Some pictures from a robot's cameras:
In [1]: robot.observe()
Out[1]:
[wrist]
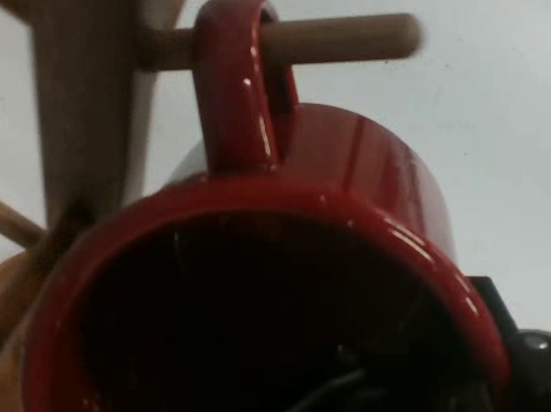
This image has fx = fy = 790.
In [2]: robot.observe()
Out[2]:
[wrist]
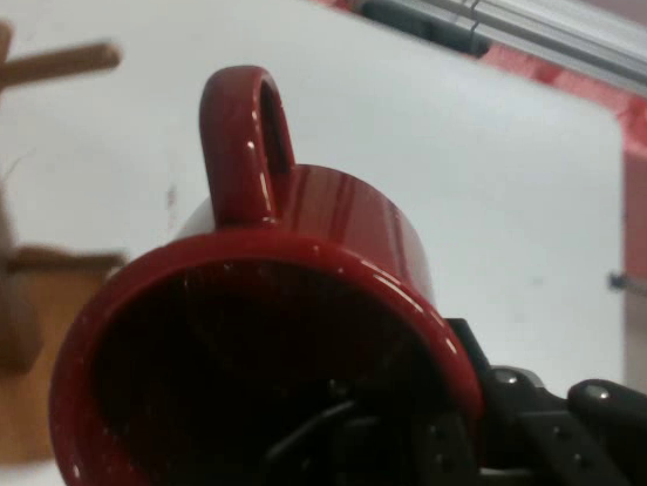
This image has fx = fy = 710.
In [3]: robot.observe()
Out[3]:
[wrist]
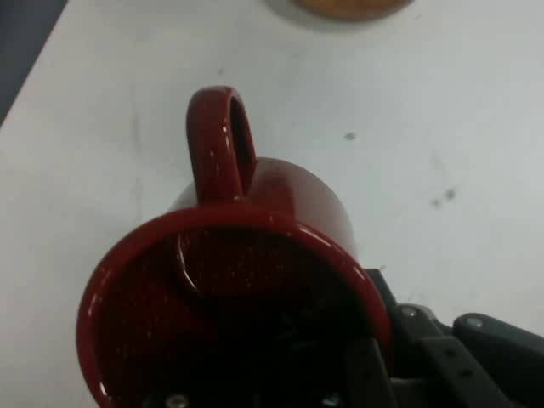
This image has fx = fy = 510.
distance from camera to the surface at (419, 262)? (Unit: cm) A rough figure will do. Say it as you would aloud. Thirty-five centimetres.
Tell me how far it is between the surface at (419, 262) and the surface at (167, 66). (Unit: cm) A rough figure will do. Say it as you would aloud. Twenty-three centimetres.
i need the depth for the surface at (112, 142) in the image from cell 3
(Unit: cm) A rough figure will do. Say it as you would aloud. Thirty-seven centimetres.
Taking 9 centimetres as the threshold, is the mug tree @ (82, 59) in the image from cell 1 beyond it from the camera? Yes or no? Yes.
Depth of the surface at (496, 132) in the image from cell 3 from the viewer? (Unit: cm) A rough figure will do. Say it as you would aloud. Thirty-six centimetres.
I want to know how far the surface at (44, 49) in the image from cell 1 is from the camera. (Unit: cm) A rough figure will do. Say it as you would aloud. Seventeen centimetres.
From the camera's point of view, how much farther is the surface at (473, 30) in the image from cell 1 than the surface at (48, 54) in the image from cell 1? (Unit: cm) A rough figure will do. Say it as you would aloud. Forty-two centimetres.
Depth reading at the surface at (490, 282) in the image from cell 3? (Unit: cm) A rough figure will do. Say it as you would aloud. Thirty-five centimetres.
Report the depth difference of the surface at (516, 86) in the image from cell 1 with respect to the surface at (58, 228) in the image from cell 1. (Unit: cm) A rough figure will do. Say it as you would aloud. Thirty-six centimetres.
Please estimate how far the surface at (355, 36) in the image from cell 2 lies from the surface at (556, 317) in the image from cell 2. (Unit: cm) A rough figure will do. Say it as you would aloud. Thirty-two centimetres.
